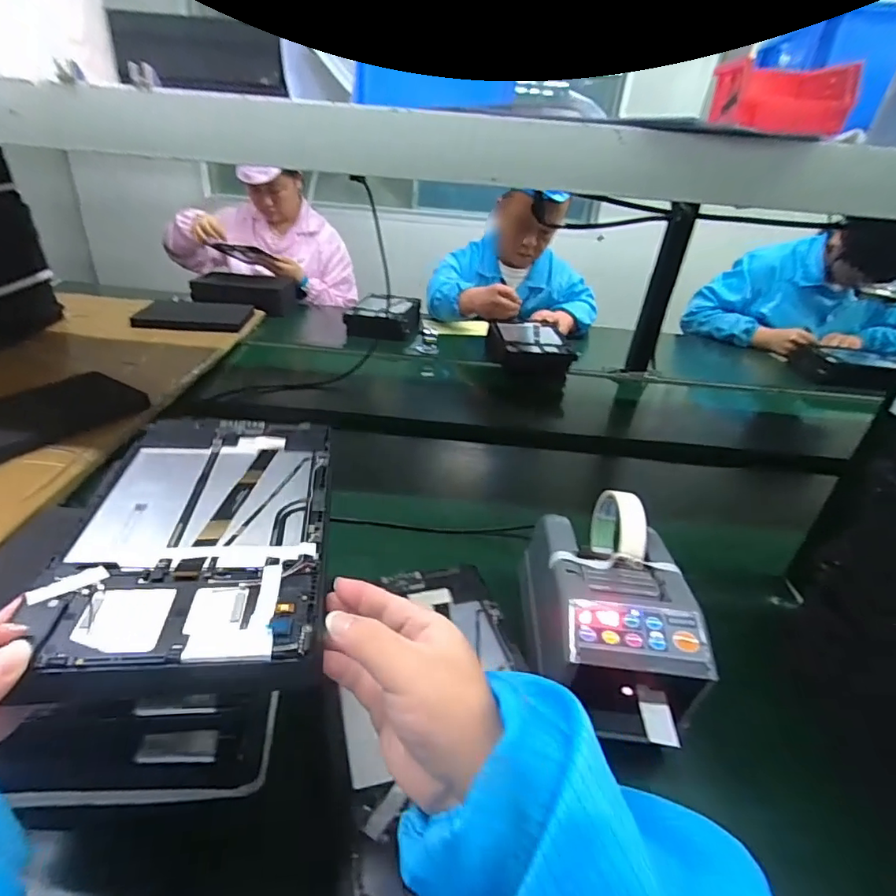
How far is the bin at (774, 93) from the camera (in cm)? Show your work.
Edges: (712, 94), (856, 101)
Actual size: about 16.2 cm
Size in pixels = sqrt((856 - 712)^2 + (101 - 94)^2) = 144 px
Focal length: about 520 px
Distance from the camera = focal length * actual size / size in pixels = 520 * 16.2 / 144 = 58.5 cm
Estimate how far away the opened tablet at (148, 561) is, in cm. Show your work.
Edges: (17, 610), (323, 610)
Actual size: about 19.9 cm
Size in pixels = 323 - 17 = 306 px
Distance from the camera = focal length * actual size / size in pixels = 520 * 19.9 / 306 = 33.8 cm
